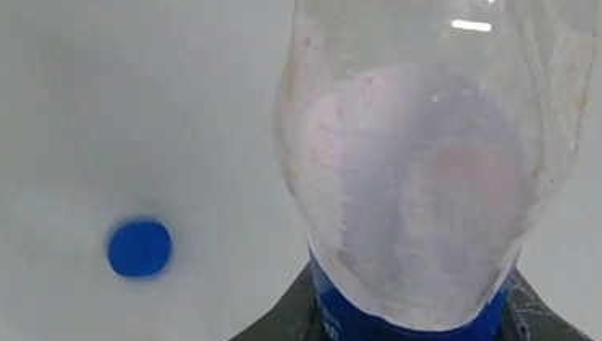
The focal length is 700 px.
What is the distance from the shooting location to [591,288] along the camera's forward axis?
266 mm

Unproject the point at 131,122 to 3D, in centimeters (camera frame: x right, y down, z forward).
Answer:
(-8.3, -2.5, 37.6)

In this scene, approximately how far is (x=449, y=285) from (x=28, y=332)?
1.170 feet

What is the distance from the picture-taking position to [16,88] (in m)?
0.41

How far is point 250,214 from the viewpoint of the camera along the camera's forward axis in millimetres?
340

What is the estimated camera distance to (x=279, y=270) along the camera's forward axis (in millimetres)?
332

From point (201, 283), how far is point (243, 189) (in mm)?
50

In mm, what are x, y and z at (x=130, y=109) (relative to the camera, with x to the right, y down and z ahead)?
(-84, -31, 377)

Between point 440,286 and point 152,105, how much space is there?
30.2 centimetres

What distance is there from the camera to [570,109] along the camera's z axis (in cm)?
26.5

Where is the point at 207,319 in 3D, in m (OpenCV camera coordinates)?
(-0.043, 0.072, 0.347)

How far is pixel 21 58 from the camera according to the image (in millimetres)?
414

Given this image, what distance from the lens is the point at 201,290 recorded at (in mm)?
350

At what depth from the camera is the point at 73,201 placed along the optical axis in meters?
0.39

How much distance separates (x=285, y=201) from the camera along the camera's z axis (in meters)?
0.33
